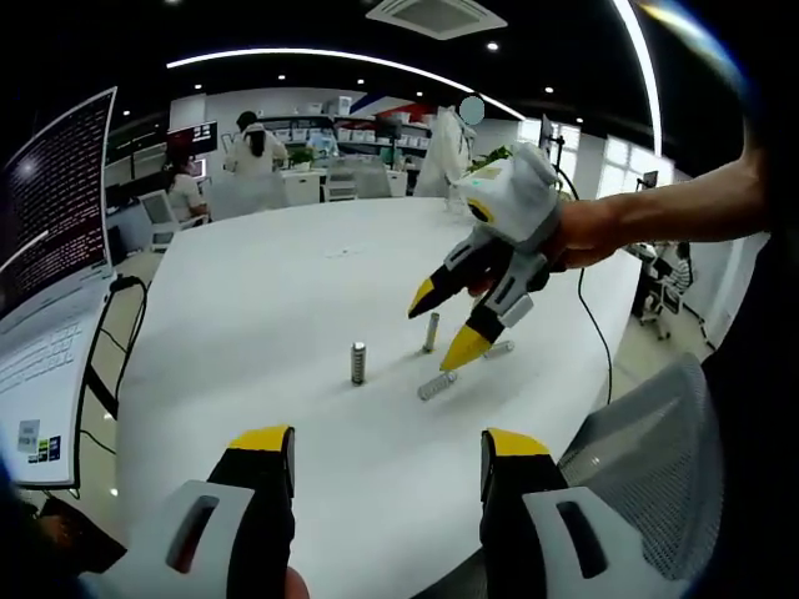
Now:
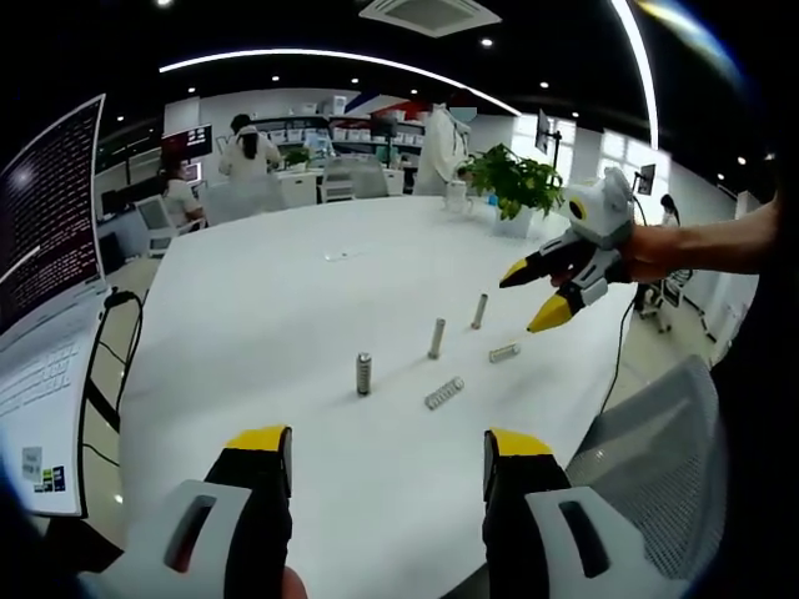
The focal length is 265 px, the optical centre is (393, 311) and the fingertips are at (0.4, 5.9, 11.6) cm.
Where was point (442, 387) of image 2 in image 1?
[435, 379]
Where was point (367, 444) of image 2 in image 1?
[361, 433]
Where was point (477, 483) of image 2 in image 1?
[474, 483]
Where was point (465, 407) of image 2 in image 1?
[458, 400]
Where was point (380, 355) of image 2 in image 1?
[374, 346]
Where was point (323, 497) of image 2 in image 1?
[319, 484]
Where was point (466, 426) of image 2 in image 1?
[459, 418]
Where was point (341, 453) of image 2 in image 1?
[335, 441]
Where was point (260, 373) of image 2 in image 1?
[258, 362]
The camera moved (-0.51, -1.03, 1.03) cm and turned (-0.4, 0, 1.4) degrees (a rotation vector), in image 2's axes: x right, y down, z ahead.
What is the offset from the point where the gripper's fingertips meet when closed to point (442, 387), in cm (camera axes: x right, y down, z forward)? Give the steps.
Same point in image 1: (435, 379)
Lens distortion: too large to triangulate
Depth ~ 30.0 cm
Right of the camera ~ 5.8 cm
Down from the camera ~ 9.0 cm
Offset = (right, down, depth) - fingertips = (5.8, 9.0, 30.0) - (0.4, 5.9, 11.6) = (5.4, 3.1, 18.4) cm
Is that point where the fingertips would close? no
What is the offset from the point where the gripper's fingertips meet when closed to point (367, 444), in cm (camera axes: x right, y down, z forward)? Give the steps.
Same point in image 1: (361, 433)
Lens distortion: too large to triangulate
Depth ~ 23.7 cm
Right of the camera ~ -2.5 cm
Down from the camera ~ 13.2 cm
Offset = (right, down, depth) - fingertips = (-2.5, 13.2, 23.7) - (0.4, 5.9, 11.6) = (-2.9, 7.3, 12.1) cm
Is that point where the fingertips would close? no
